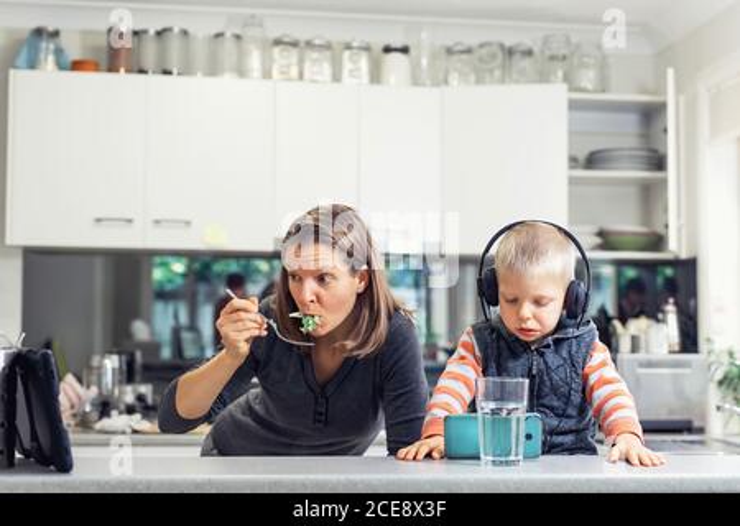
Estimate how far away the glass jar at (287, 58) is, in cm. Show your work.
Edge pixels: (285, 35), (285, 80)
True span ≈ 11.9 cm
Span in pixels = 80 - 35 = 45 px
Focal length ≈ 1140 px
Depth = focal length * true span / span in pixels = 1140 * 11.9 / 45 = 301.5 cm
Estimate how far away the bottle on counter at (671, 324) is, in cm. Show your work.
Edge pixels: (668, 297), (675, 352)
True span ≈ 14.9 cm
Span in pixels = sqrt((675 - 668)^2 + (352 - 297)^2) = 55 px
Depth = focal length * true span / span in pixels = 1140 * 14.9 / 55 = 308.8 cm
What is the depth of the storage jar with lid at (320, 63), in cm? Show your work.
Edge pixels: (317, 38), (317, 82)
True span ≈ 11.7 cm
Span in pixels = 82 - 38 = 44 px
Depth = focal length * true span / span in pixels = 1140 * 11.7 / 44 = 303.1 cm
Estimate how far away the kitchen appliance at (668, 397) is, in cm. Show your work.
Edge pixels: (618, 369), (708, 369)
True span ≈ 23.2 cm
Span in pixels = 708 - 618 = 90 px
Depth = focal length * true span / span in pixels = 1140 * 23.2 / 90 = 293.9 cm
